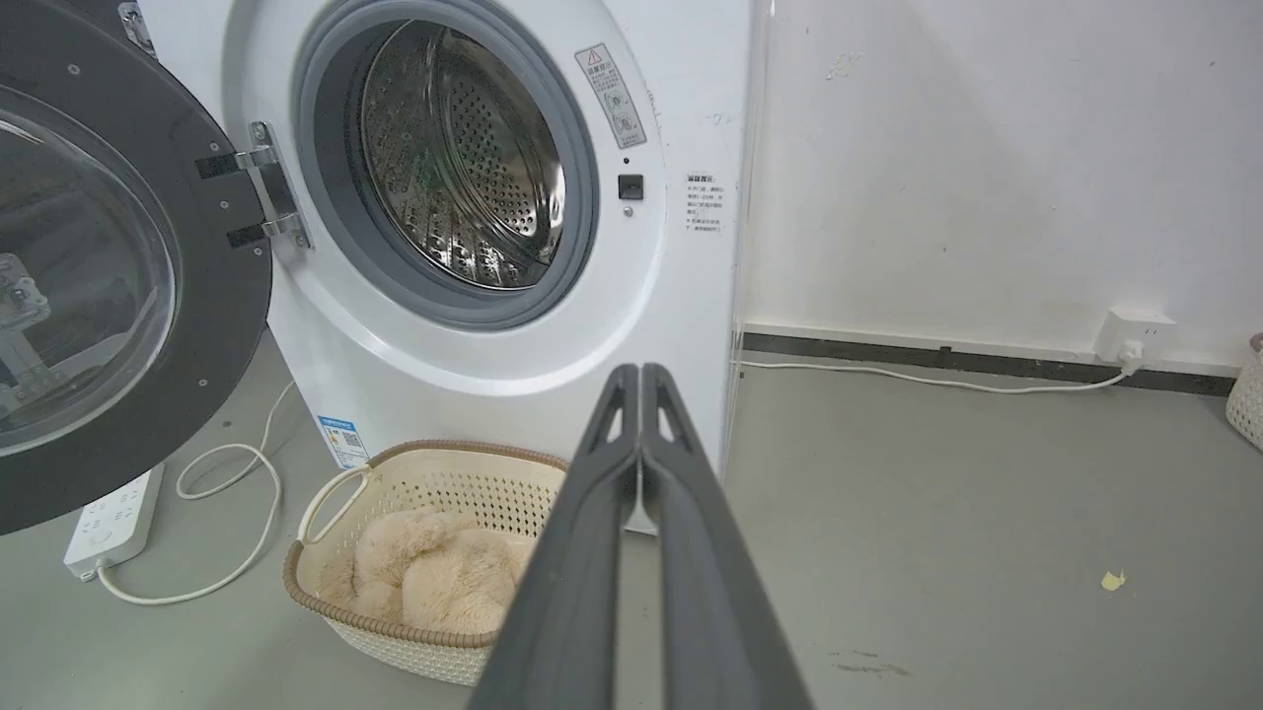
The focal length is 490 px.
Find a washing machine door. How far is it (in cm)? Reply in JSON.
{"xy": [100, 286], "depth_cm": 42.5}
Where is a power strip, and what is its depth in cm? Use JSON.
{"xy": [108, 518], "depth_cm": 70.7}
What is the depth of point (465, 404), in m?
0.609
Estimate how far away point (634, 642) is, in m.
0.551
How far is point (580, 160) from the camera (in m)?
0.436
